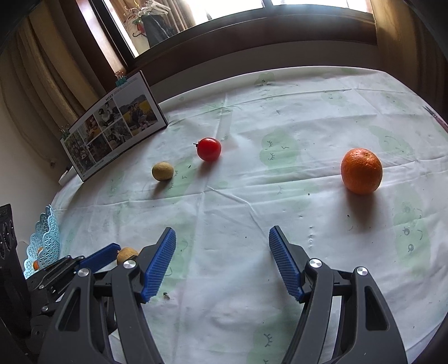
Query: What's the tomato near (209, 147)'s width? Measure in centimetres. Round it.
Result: ~3 cm.
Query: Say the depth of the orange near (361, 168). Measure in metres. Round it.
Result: ~0.10 m.
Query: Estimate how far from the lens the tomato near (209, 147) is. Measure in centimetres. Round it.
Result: ~19 cm.
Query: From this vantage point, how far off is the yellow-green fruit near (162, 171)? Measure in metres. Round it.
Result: ~0.20 m.
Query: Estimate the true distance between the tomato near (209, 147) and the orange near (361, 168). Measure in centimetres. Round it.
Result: ~16 cm.
